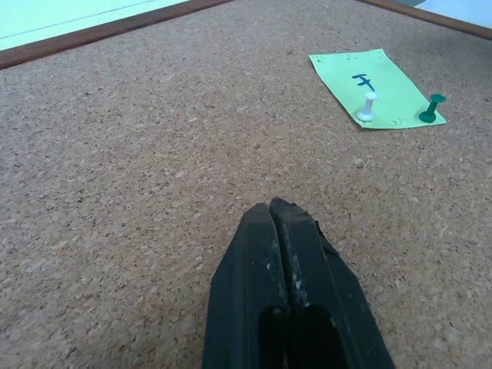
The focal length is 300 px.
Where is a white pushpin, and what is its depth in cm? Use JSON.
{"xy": [366, 114], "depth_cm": 15.2}
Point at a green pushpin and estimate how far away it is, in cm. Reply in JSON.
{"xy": [427, 115], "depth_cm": 15.3}
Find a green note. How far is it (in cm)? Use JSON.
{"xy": [400, 103], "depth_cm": 16.4}
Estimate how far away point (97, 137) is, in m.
0.135
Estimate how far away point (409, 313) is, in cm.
8.9
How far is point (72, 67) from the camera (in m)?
0.174
